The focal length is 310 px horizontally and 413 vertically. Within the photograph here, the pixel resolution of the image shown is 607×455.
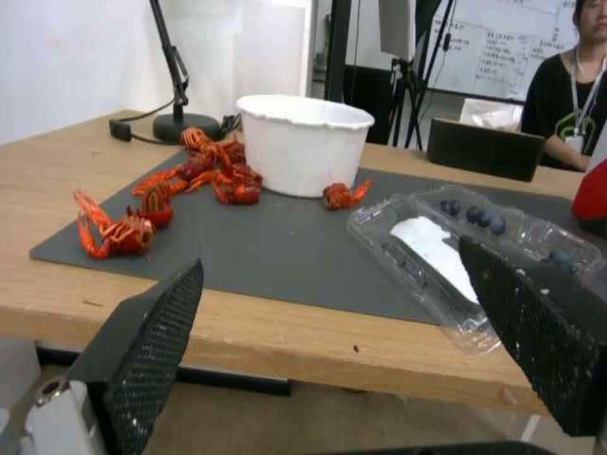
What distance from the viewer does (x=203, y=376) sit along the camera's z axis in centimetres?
119.0

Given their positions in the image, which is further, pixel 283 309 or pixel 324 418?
pixel 324 418

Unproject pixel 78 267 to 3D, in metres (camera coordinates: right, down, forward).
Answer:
(-0.211, 0.026, 0.289)

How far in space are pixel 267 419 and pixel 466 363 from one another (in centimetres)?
100.9

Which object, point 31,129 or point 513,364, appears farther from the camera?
point 31,129

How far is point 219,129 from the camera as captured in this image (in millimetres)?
706

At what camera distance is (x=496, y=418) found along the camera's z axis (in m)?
1.211

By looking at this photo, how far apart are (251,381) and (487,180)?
0.946 meters

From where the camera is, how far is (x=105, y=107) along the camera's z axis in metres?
0.841

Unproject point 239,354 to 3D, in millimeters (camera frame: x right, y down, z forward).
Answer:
(-49, 72, 240)

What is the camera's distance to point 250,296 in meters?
0.282

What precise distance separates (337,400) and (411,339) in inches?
41.06

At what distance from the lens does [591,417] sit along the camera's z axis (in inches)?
2.69

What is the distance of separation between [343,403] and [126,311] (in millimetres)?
1238

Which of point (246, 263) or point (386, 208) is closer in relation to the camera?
point (246, 263)

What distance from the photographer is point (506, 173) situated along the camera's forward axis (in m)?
0.700

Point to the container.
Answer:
(499,234)

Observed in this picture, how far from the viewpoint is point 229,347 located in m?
0.239
